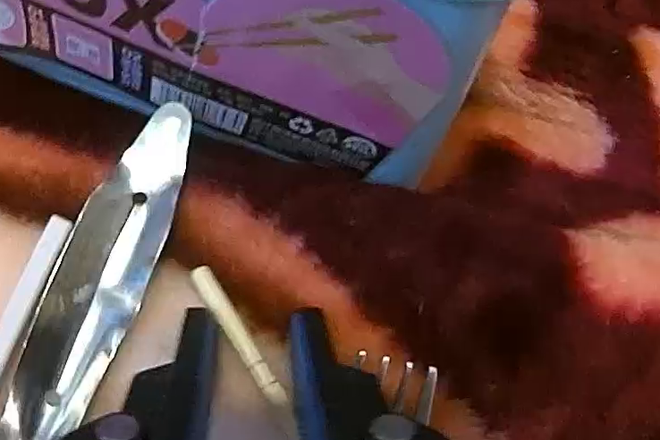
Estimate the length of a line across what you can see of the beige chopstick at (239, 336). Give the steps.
Physical size ~ 3.9 cm
Endpoints: (196, 268), (286, 409)
Size in pixels = sqrt((286 - 196)**2 + (409 - 268)**2) = 167 px
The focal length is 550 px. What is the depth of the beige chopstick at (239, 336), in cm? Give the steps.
Distance from the camera = focal length * physical size / size in pixels = 550 * 3.9 / 167 = 12.8 cm
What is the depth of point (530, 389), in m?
0.112
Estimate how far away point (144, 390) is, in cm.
9.1
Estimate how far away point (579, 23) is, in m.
0.160
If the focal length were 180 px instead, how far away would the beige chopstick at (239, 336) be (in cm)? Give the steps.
Distance from the camera = focal length * physical size / size in pixels = 180 * 3.9 / 167 = 4.2 cm
